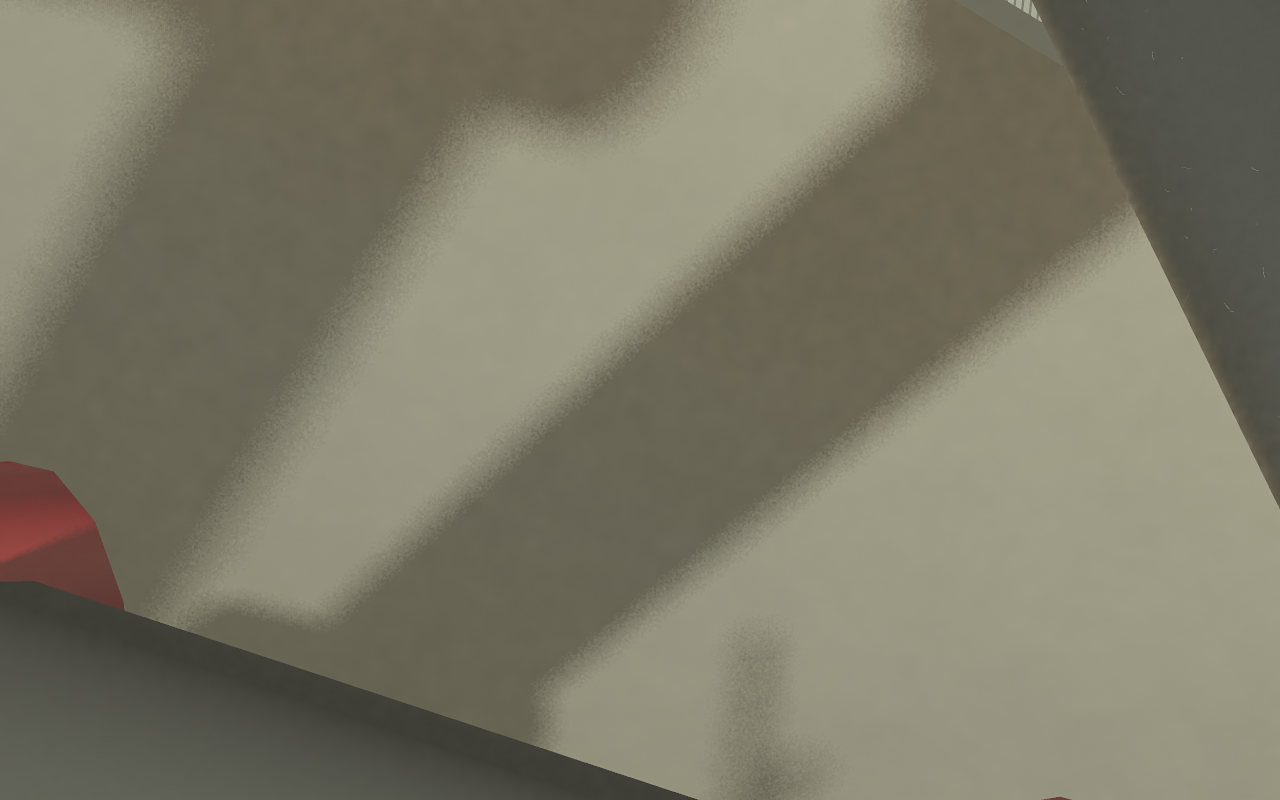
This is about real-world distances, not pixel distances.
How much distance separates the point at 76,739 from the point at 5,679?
0.02 meters

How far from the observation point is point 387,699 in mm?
698

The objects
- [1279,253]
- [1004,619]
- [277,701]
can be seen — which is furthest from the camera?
[1004,619]

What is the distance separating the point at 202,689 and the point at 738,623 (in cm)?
93.6

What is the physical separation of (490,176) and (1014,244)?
0.769ft

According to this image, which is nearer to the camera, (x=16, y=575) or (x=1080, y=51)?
(x=16, y=575)

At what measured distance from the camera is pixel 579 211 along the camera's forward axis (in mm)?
1432

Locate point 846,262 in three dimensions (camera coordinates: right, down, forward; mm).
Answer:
(92, -62, 1430)

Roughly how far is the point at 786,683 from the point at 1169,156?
81.6cm

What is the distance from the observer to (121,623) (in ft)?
2.32

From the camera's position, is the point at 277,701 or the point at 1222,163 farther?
the point at 1222,163

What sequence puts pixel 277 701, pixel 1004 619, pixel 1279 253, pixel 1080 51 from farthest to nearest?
pixel 1004 619 > pixel 1080 51 > pixel 1279 253 > pixel 277 701

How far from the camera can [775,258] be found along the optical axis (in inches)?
56.47

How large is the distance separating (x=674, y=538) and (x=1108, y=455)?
0.22m

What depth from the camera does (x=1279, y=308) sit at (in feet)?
2.67

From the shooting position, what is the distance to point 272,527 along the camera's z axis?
5.292ft

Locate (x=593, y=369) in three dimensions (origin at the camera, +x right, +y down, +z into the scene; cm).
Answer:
(-2.2, -1.4, 150.1)

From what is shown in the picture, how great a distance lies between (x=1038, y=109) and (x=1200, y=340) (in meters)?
0.51

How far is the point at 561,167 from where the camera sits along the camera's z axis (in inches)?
55.72

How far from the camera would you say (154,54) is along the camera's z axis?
4.608 ft

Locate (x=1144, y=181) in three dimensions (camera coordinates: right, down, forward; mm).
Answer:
(137, -59, 865)

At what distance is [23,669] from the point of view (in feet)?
2.26
